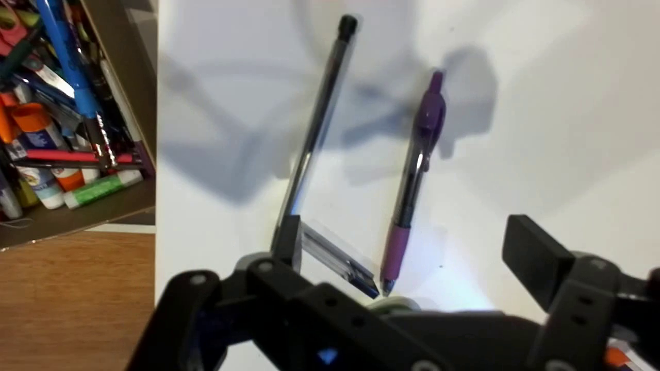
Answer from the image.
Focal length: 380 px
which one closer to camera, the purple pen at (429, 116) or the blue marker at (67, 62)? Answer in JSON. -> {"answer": "purple pen"}
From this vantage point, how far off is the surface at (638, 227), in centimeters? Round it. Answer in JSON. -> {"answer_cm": 27}
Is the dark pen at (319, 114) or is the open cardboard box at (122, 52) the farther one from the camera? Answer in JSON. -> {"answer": "open cardboard box"}
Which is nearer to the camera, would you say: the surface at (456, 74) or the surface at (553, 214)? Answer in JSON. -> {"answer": "surface at (456, 74)"}
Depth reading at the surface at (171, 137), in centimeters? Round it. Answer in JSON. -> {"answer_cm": 18}
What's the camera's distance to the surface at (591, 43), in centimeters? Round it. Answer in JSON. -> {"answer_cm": 20}
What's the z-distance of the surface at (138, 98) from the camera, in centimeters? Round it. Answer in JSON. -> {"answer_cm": 37}
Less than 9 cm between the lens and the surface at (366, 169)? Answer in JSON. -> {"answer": false}
